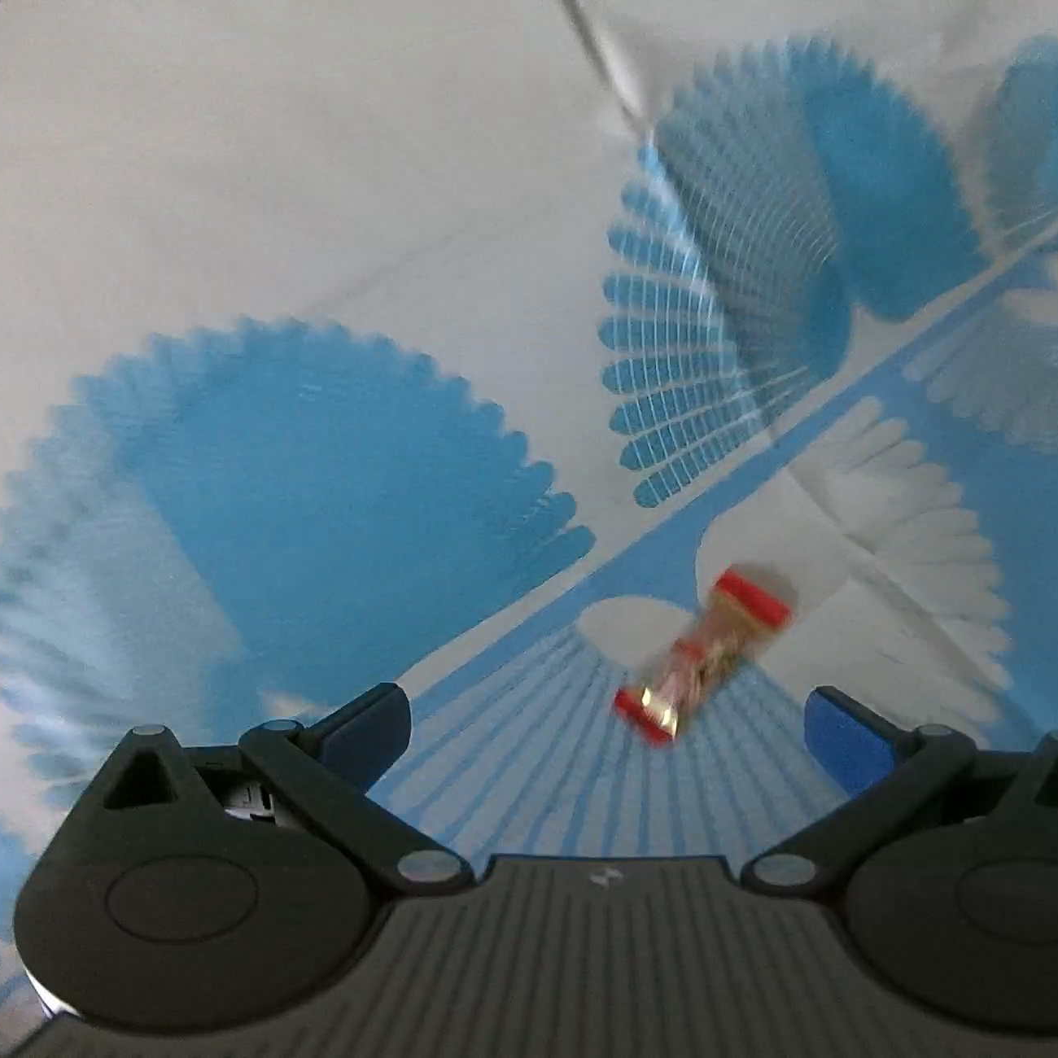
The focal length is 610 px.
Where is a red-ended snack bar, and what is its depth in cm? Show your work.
Location: (704, 655)
Opposite edges: (639, 730), (764, 588)
Apparent size = √((764 − 639)² + (730 − 588)²) = 189 px
True size ≈ 7.0 cm
Distance from the camera = focal length × true size / apparent size = 610 × 7.0 / 189 = 22.6 cm
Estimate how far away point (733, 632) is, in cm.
21.8
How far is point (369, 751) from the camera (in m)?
0.114
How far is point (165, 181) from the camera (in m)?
0.120
